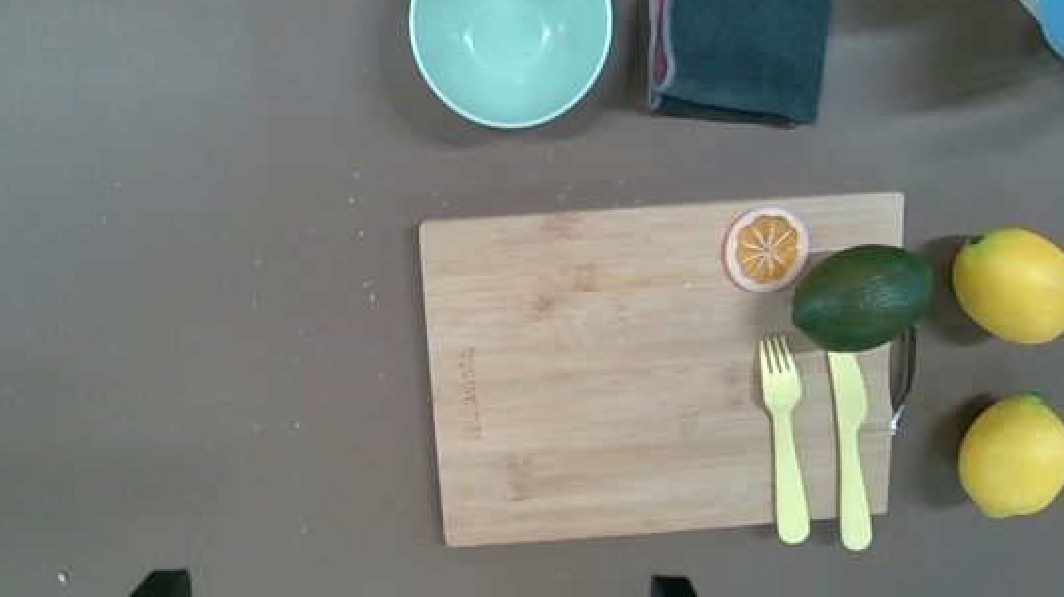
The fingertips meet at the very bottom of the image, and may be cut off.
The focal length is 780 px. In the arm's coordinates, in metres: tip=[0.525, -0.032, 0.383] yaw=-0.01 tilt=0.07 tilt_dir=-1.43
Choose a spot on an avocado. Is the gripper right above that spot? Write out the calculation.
Avocado: at (864, 293)
Spot straight below the gripper: (452, 297)
Offset right in the image ≈ 0.256 m
Offset up in the image ≈ 0.009 m
Image right, in the arm's axes = (cos(yaw), sin(yaw)) = (cos(-0.01), sin(-0.01)) = (1.000, -0.010)
Image up, in the arm's axes = (-sin(yaw), cos(yaw)) = (0.010, 1.000)
Move = offset right · image right + offset up · image up = 0.256 · (1.000, -0.010) + 0.009 · (0.010, 1.000) = (0.256, 0.006) m
Target = tip + move = (0.525, -0.032) + (0.256, 0.006) = (0.781, -0.026) m
Length of the move = √(0.256² + 0.006²) = 0.256 m
Lined up (within 0.02 m)? 0.256 ≥ 0.02, so no
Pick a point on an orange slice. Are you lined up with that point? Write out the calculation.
Orange slice: at (766, 247)
Spot straight below the gripper: (452, 297)
Offset right in the image ≈ 0.214 m
Offset up in the image ≈ 0.032 m
Image right, in the arm's axes = (cos(yaw), sin(yaw)) = (cos(-0.01), sin(-0.01)) = (1.000, -0.010)
Image up, in the arm's axes = (-sin(yaw), cos(yaw)) = (0.010, 1.000)
Move = offset right · image right + offset up · image up = 0.214 · (1.000, -0.010) + 0.032 · (0.010, 1.000) = (0.214, 0.030) m
Target = tip + move = (0.525, -0.032) + (0.214, 0.030) = (0.739, -0.002) m
Length of the move = √(0.214² + 0.030²) = 0.216 m
Lined up (within 0.02 m)? 0.216 ≥ 0.02, so no
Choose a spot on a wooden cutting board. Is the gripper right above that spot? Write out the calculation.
Wooden cutting board: at (592, 337)
Spot straight below the gripper: (452, 297)
Offset right in the image ≈ 0.096 m
Offset up in the image ≈ -0.030 m
Image right, in the arm's axes = (cos(yaw), sin(yaw)) = (cos(-0.01), sin(-0.01)) = (1.000, -0.010)
Image up, in the arm's axes = (-sin(yaw), cos(yaw)) = (0.010, 1.000)
Move = offset right · image right + offset up · image up = 0.096 · (1.000, -0.010) + (-0.030) · (0.010, 1.000) = (0.096, -0.031) m
Target = tip + move = (0.525, -0.032) + (0.096, -0.031) = (0.621, -0.063) m
Length of the move = √(0.096² + (-0.031)²) = 0.101 m
Lined up (within 0.02 m)? 0.101 ≥ 0.02, so no
